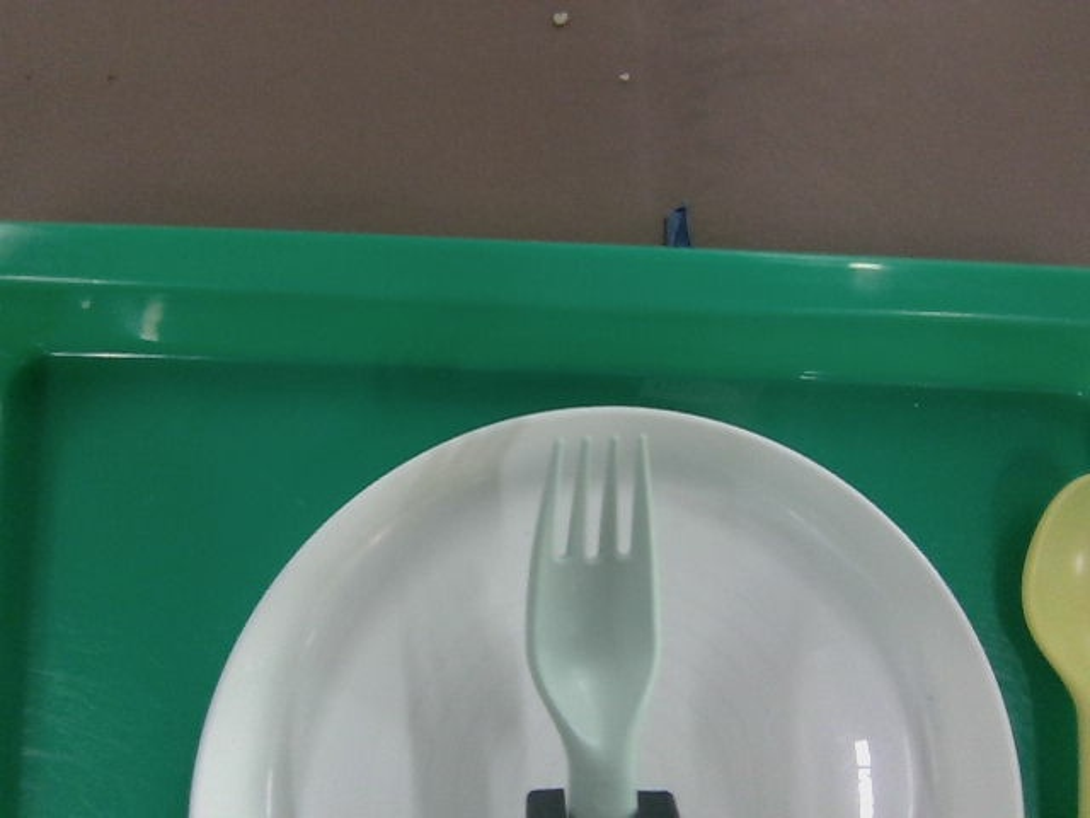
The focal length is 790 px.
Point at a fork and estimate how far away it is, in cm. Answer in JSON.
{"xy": [591, 633], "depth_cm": 17.9}
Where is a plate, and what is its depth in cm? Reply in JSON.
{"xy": [339, 682], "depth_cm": 18.4}
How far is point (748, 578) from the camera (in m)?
0.19
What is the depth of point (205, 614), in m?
0.20
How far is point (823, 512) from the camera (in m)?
0.19
